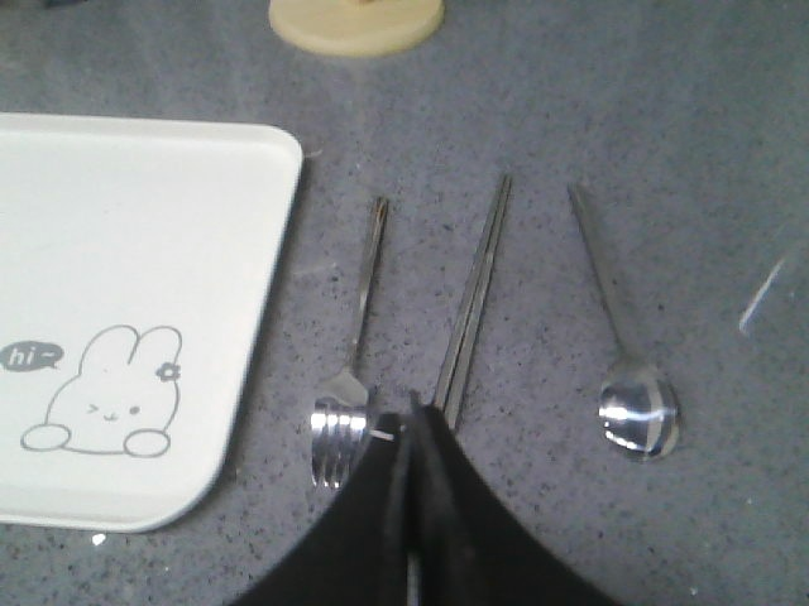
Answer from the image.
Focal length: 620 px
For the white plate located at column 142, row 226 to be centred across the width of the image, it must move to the right.
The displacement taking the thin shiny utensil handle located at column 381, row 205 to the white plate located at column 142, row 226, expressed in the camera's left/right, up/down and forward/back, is 140 millimetres left, 15 millimetres down and 13 millimetres back.
